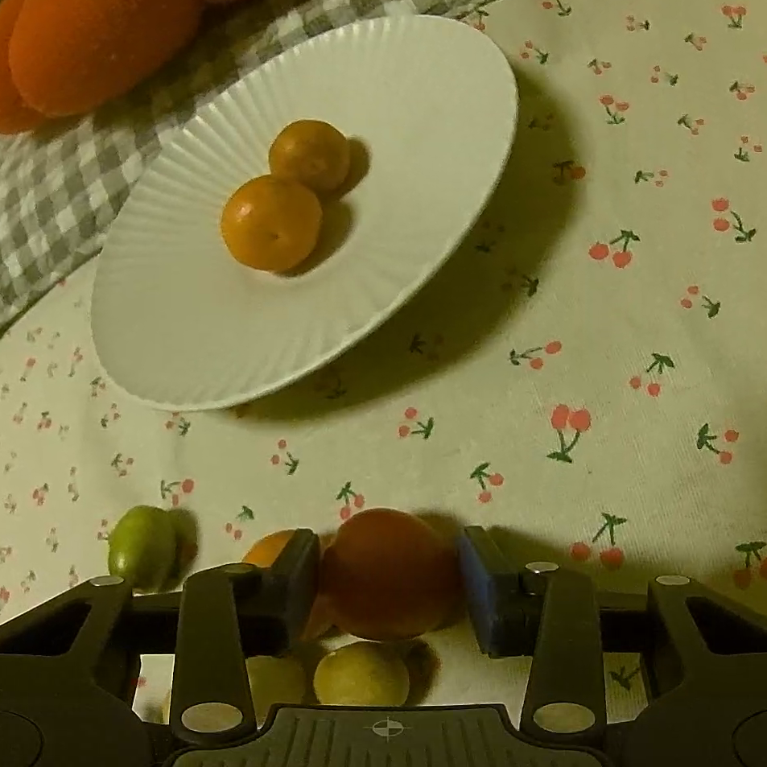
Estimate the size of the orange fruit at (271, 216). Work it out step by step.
True size ≈ 3.8 cm
Edges: (259, 270), (280, 179)
Size in pixels = √((280 - 259)² + (270 - 179)²) = 93 px
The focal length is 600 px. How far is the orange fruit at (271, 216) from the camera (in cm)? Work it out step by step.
Depth = focal length · true size / size in pixels = 600 · 3.8 / 93 = 24.5 cm
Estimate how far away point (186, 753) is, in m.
0.05
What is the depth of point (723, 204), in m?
0.18
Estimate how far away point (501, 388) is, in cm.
18.9
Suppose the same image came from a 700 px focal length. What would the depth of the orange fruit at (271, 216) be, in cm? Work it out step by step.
Depth = focal length · true size / size in pixels = 700 · 3.8 / 93 = 28.6 cm
